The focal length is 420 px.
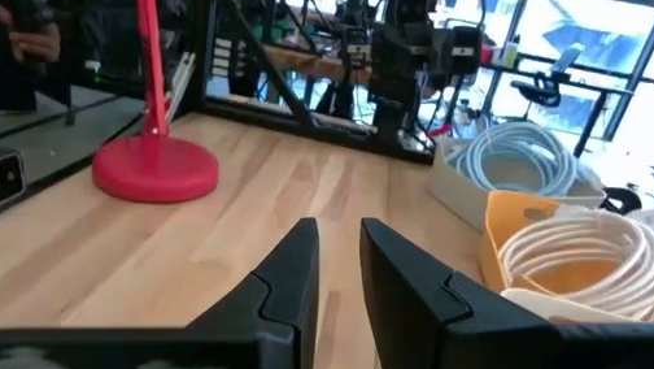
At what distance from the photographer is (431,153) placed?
75.4 cm

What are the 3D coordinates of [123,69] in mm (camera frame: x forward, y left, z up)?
(792, 394, 223)

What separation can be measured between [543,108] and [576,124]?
35.9 centimetres

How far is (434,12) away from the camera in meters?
0.586

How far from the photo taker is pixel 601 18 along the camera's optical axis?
406.9 cm

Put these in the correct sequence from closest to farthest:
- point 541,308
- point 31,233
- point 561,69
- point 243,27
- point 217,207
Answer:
point 541,308
point 31,233
point 217,207
point 243,27
point 561,69

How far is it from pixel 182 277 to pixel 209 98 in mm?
512

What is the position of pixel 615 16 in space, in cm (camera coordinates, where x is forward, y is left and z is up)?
(403.5, -274.4, 159.9)

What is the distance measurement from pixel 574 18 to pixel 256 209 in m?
4.698

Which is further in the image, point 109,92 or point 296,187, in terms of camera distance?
point 109,92

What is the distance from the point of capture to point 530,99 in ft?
14.381

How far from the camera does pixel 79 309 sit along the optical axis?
11.76 inches

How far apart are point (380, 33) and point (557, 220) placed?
333 mm

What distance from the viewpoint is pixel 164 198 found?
454 millimetres

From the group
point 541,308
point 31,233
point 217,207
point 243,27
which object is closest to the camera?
point 541,308

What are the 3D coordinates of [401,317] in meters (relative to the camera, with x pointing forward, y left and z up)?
(0.083, -0.014, -0.026)

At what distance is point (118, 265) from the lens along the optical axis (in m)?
0.350

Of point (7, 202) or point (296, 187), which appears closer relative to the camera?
point (7, 202)

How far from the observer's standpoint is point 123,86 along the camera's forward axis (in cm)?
78.7

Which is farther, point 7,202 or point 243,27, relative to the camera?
point 243,27

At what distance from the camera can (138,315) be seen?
1.006 feet

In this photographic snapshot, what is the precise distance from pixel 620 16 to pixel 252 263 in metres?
4.915

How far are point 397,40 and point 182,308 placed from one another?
1.458 feet
